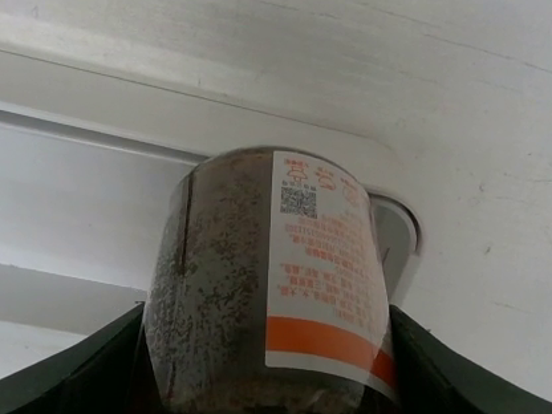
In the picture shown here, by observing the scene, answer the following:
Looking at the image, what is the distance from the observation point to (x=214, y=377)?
8.5 cm

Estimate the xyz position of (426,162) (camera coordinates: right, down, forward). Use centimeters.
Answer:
(5.5, -1.6, 19.1)

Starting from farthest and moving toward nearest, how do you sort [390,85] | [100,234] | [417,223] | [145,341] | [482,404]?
[100,234]
[390,85]
[417,223]
[145,341]
[482,404]

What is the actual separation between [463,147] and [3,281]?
0.191 metres

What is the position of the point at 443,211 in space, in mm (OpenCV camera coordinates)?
(65, 2, 201)

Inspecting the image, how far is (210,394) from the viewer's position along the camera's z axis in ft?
0.272

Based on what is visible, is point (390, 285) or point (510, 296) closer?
point (390, 285)

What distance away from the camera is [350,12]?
16.8 centimetres

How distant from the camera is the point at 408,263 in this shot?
0.532 ft

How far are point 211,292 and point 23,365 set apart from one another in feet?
0.615

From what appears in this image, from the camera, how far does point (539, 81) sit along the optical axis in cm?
17.6

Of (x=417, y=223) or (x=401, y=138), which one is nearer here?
(x=417, y=223)

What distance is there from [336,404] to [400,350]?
3.4cm

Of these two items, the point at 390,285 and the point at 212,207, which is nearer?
the point at 212,207

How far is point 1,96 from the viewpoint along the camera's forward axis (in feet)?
0.482

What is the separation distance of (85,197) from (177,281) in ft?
0.349

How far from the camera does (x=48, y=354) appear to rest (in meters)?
0.237

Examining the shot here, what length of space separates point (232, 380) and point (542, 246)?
0.552ft

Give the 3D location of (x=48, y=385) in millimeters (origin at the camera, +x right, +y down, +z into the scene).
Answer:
(-38, 30, 85)

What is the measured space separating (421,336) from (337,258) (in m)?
0.027

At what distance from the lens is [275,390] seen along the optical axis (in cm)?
8.2

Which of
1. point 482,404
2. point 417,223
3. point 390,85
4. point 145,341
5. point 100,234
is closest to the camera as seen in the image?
point 482,404

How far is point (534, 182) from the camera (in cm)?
19.3
